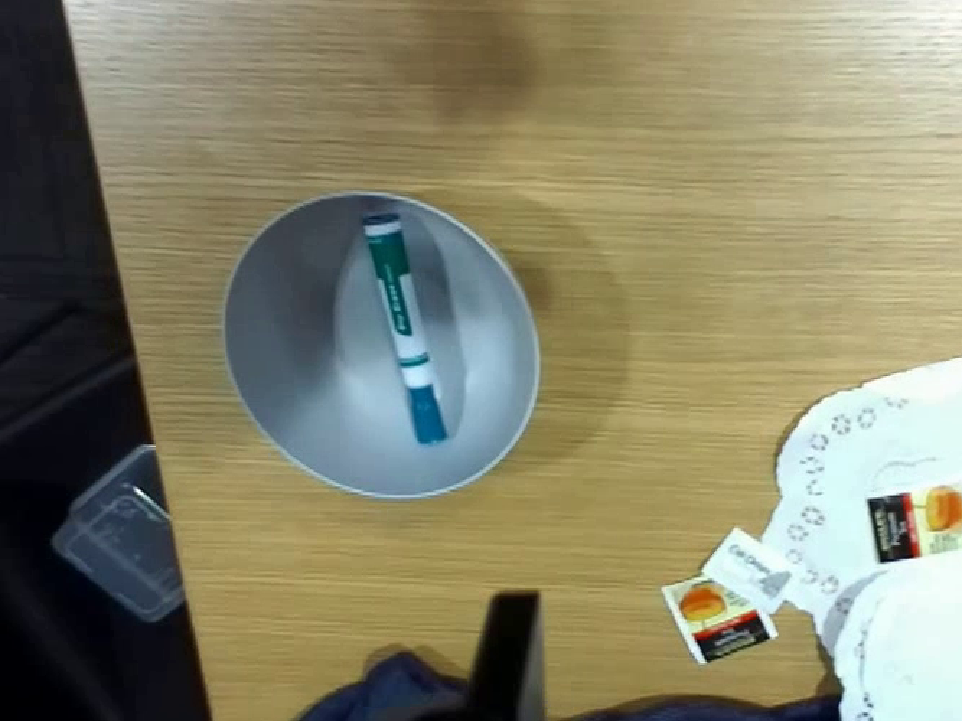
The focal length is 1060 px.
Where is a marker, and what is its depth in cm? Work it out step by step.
Location: (382, 227)
Edge pixels: (379, 214), (431, 443)
Size in pixels = sqrt((431 - 379)**2 + (443 - 214)**2) = 235 px
Actual size ~ 13.4 cm
Distance from the camera = focal length * actual size / size in pixels = 1060 * 13.4 / 235 = 60.4 cm
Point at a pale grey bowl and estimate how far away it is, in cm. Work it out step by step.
Location: (312, 364)
Edge pixels: (380, 195), (380, 498)
Size in pixels = 498 - 195 = 303 px
Actual size ~ 16.8 cm
Distance from the camera = focal length * actual size / size in pixels = 1060 * 16.8 / 303 = 58.8 cm
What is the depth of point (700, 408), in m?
0.641
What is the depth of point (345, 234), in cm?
59.6
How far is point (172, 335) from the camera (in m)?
0.635
